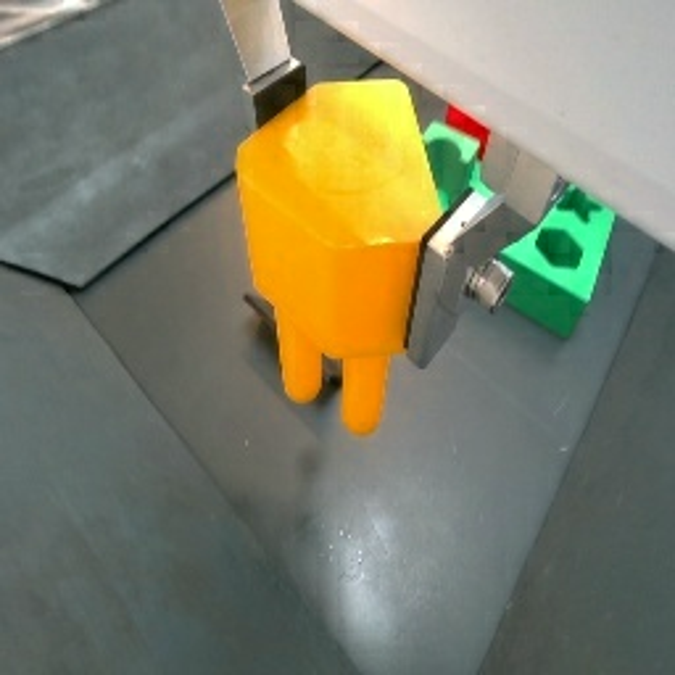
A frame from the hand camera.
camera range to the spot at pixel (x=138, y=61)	53 cm
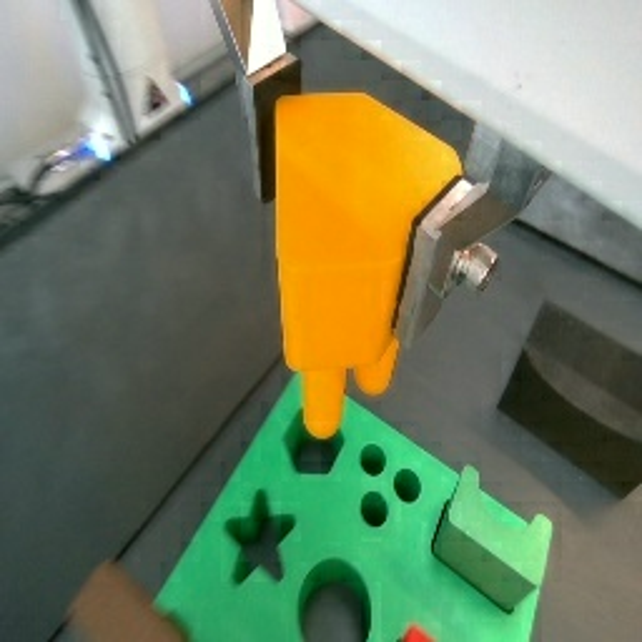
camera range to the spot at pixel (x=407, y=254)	13 cm
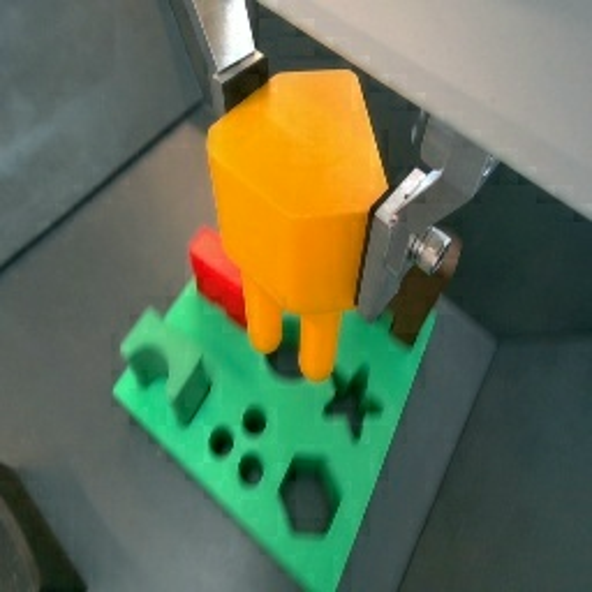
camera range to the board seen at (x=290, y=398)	33 cm
